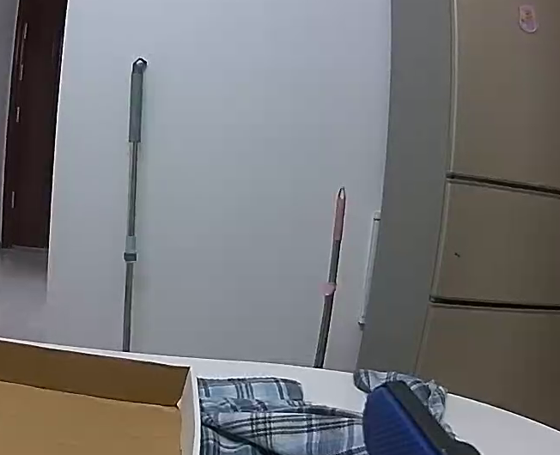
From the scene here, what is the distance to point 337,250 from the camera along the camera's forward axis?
1.212m

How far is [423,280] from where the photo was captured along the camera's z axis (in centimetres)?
113.2

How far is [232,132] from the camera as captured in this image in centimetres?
145.4

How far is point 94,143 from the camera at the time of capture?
4.629 feet

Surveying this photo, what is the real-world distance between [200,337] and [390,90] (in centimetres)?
90.2

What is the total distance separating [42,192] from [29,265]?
2.260 feet

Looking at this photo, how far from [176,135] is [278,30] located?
0.422m

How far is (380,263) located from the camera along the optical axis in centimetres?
145.6

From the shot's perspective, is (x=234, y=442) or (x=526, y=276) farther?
(x=526, y=276)

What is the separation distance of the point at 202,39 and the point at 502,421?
1254 mm

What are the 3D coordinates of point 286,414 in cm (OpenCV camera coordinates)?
(1.0, 14.5, 40.0)

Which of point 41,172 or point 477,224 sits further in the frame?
point 41,172

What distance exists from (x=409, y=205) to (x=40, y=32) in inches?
142.91

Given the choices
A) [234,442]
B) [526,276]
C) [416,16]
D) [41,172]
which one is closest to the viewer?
[234,442]

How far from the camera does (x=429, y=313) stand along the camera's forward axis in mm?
1069

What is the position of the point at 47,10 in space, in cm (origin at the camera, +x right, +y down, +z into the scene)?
(-178.9, -178.7, 371.4)

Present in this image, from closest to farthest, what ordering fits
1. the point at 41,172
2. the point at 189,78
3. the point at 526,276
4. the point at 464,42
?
the point at 464,42, the point at 526,276, the point at 189,78, the point at 41,172

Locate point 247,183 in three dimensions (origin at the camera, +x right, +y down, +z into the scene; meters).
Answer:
(-0.089, -0.123, 1.476)

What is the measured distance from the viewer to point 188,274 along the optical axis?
1.484 meters

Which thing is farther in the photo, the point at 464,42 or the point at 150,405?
the point at 464,42

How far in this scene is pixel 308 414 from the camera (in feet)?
1.308

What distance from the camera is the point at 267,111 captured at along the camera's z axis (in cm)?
145.8

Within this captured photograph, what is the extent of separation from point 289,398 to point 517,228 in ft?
2.540
